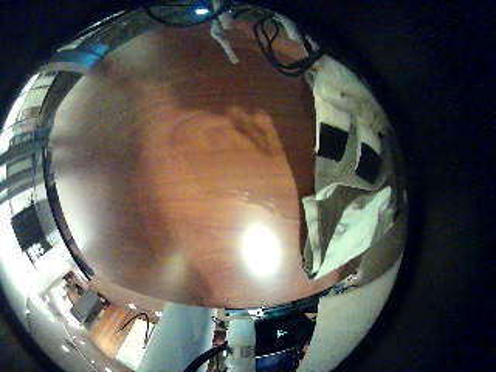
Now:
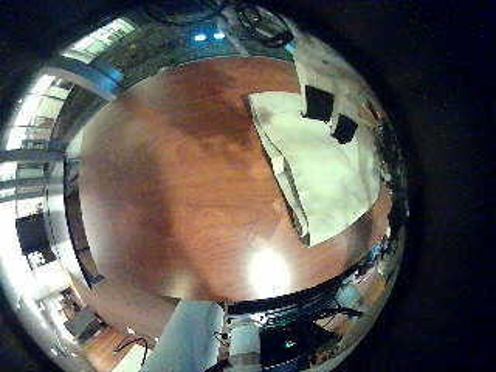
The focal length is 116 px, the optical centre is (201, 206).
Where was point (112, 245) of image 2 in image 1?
[101, 253]
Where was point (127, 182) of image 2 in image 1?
[101, 184]
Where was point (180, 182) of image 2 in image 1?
[176, 191]
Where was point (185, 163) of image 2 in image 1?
[183, 160]
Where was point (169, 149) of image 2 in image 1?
[156, 134]
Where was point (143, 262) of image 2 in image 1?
[138, 274]
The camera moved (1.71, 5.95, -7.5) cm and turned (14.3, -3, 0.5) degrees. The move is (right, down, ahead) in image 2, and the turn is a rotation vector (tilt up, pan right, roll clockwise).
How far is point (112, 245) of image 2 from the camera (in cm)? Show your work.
Match in image 1: (101, 253)
Lens distortion: too large to triangulate
Depth by eye ≈ 26.7 cm
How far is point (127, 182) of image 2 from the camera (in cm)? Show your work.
Match in image 1: (101, 184)
Lens distortion: too large to triangulate
Depth by eye ≈ 23.3 cm
